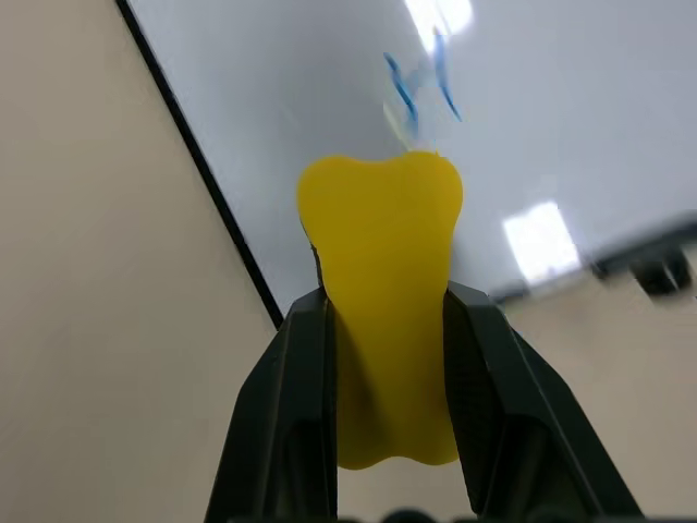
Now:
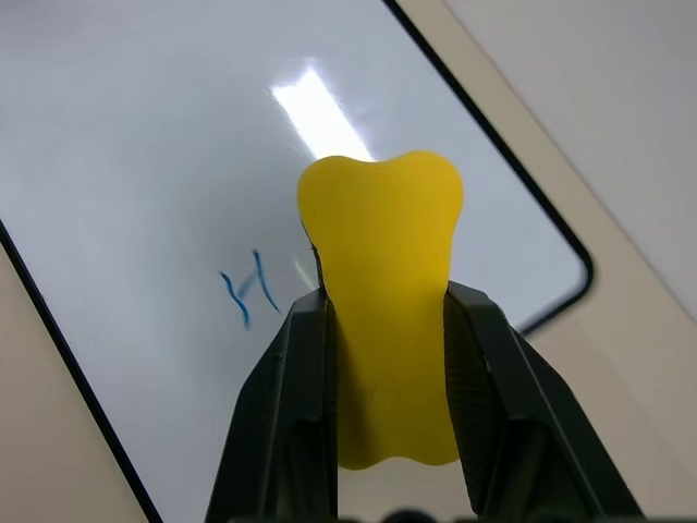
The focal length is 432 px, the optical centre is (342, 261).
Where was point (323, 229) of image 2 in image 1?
moved
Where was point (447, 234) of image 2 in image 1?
moved
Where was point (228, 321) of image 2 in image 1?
hidden
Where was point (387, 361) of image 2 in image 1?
moved
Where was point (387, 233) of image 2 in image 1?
moved
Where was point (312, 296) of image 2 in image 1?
on the gripper
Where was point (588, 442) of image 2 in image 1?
on the gripper
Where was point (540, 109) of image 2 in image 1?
out of view
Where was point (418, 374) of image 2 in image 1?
moved
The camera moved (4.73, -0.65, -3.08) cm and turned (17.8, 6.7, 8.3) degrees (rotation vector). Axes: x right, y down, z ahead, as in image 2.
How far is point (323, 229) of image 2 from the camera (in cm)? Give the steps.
In image 1: it moved, so can't triangulate
Depth by eye ~ 9.3 cm
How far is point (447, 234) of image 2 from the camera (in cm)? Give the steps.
In image 1: it moved, so can't triangulate
Depth by eye ~ 9.4 cm
